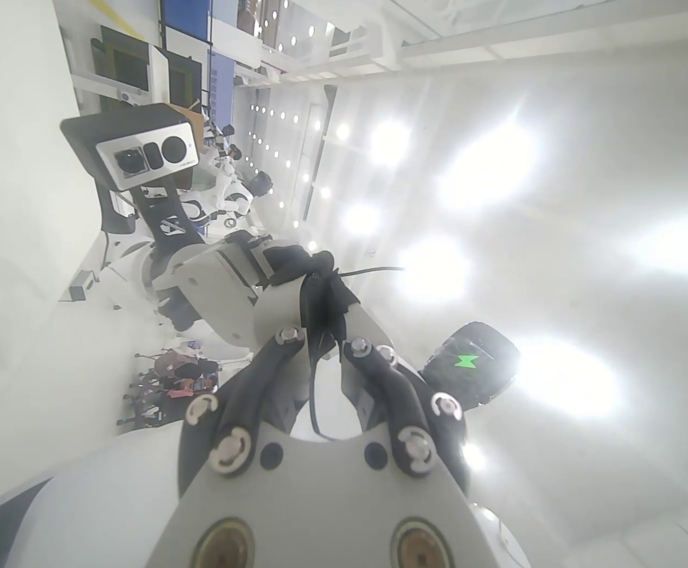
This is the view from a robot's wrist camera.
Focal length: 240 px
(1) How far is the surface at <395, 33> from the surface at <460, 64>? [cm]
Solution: That's roughly 144.6 centimetres.
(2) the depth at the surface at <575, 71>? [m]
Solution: Estimated at 2.264 metres.
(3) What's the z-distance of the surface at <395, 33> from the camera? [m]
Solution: 3.897 metres or so.
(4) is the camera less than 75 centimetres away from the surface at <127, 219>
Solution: no
